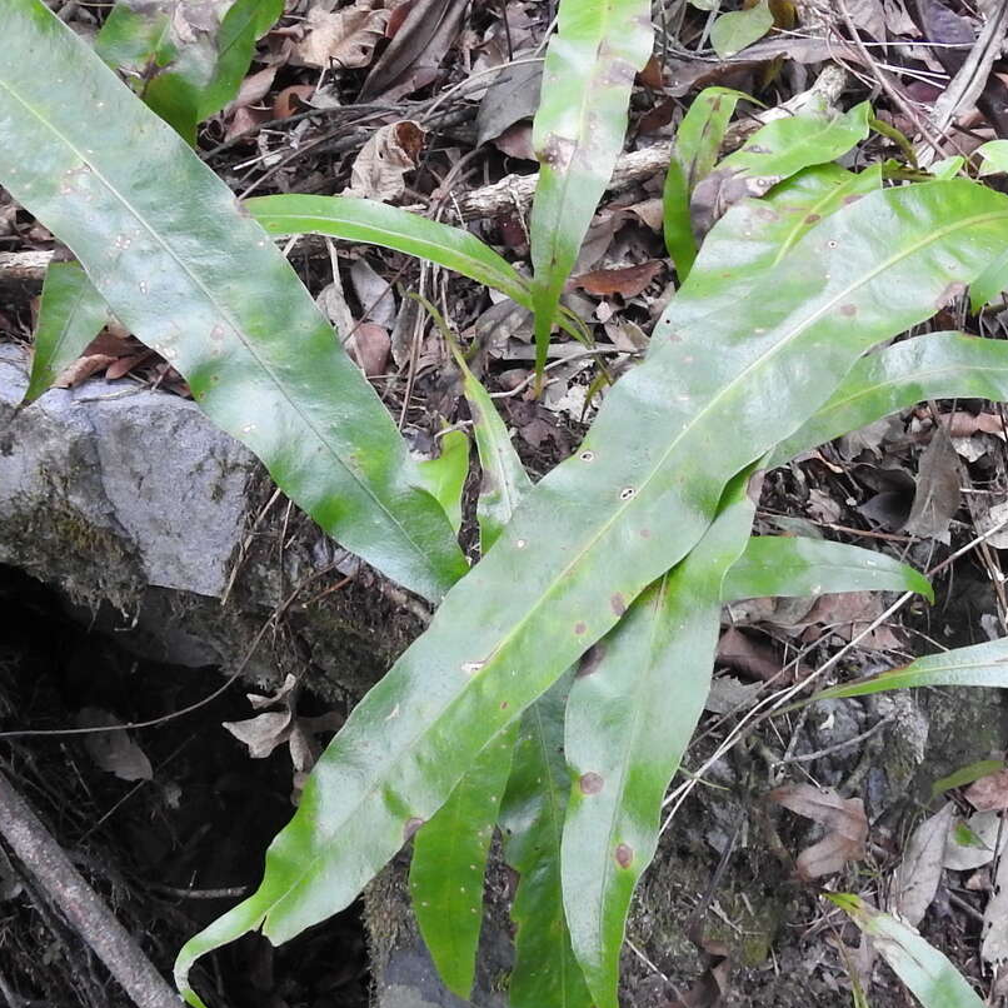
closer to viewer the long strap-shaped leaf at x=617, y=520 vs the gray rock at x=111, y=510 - the long strap-shaped leaf
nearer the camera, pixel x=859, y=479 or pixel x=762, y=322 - pixel x=762, y=322
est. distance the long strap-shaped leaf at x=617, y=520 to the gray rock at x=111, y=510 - 0.332 metres
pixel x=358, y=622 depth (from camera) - 0.768 metres
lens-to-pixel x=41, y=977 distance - 0.880 metres
